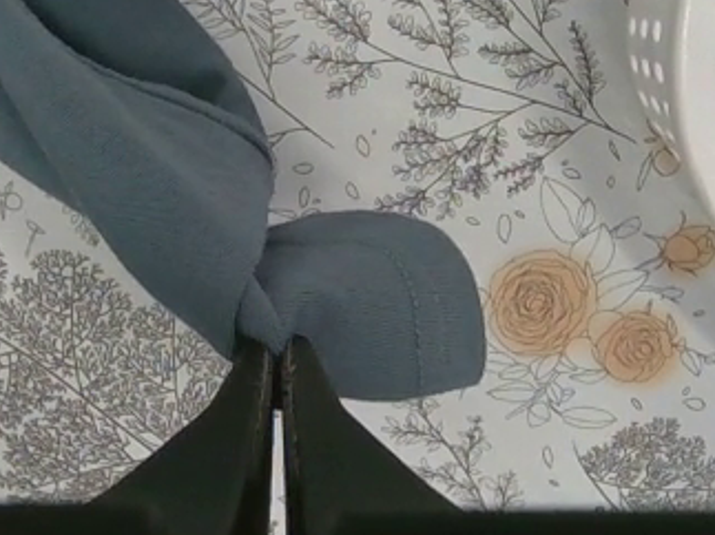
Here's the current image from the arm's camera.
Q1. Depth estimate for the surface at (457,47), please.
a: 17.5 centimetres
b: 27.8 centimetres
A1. b

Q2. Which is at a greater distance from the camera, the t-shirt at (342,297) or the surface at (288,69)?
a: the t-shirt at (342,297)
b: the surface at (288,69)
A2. b

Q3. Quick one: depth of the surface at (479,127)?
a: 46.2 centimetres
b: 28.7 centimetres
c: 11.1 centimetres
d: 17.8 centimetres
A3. b

